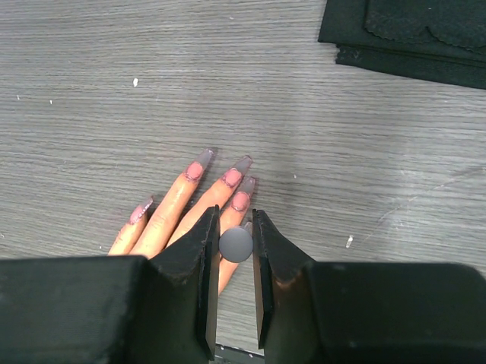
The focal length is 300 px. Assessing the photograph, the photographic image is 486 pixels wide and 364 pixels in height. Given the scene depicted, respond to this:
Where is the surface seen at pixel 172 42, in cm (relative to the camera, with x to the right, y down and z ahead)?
(-4.9, -9.7, 20.6)

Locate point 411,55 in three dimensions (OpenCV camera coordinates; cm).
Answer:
(9.3, -7.0, 16.2)

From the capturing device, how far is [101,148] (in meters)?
0.231

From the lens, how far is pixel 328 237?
0.630 feet

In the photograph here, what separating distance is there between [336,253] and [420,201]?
59mm

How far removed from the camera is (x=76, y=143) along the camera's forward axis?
0.237m

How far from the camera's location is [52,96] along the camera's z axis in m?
0.238

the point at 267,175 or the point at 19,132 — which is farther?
the point at 19,132

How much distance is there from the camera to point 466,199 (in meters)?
0.169

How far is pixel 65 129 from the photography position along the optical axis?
0.781ft

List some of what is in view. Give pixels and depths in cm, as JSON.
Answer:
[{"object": "small round grey cap", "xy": [236, 245], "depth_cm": 11.9}]

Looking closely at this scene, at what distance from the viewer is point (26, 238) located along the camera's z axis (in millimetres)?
264

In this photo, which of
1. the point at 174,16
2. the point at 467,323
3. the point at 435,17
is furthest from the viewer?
the point at 174,16

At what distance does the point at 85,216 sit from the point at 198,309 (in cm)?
21.8

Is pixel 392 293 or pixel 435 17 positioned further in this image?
pixel 435 17

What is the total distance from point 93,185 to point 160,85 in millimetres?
98

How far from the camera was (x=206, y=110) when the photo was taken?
0.670 feet

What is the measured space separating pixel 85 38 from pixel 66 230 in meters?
0.155
